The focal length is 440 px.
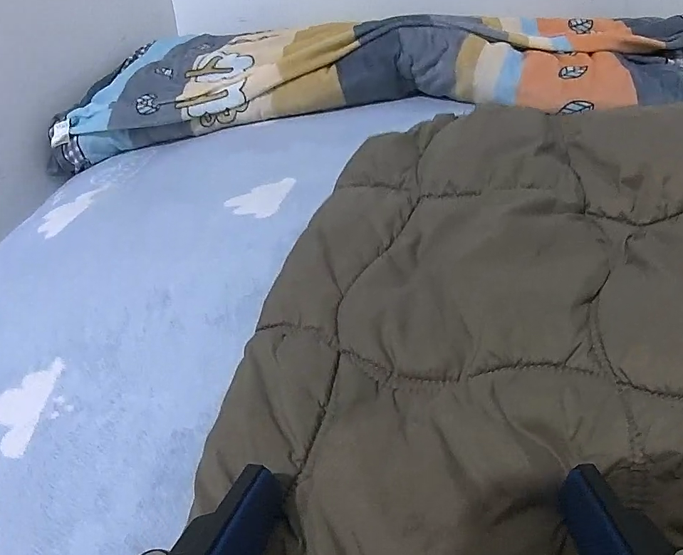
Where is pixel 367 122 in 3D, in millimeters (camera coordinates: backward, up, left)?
(-583, 215, -29)

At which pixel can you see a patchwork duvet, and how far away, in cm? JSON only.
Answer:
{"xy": [461, 62], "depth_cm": 56.7}

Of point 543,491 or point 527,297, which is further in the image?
point 527,297

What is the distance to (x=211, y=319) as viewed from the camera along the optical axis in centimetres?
30.1

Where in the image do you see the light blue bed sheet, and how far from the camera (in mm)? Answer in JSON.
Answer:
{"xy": [90, 318], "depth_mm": 345}

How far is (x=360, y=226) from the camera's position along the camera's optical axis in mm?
197

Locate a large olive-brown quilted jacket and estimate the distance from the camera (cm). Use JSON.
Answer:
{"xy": [603, 340], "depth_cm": 11.8}

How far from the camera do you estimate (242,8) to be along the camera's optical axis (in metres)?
1.02

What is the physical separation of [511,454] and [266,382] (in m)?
0.09

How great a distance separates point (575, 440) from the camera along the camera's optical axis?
100 millimetres

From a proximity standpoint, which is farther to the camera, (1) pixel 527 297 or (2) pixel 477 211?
(2) pixel 477 211

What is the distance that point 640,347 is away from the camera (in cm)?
11.1

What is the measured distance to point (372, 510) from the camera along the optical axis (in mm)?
103

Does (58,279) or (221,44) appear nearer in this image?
(58,279)

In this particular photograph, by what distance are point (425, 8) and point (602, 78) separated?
594mm

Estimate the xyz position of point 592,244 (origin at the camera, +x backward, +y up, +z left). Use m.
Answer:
(-0.146, 0.016, -0.094)

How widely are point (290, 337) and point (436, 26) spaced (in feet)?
1.98

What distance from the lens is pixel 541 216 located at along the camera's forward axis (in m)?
0.16

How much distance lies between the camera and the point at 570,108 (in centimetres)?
51.7

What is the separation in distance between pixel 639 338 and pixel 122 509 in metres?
0.25
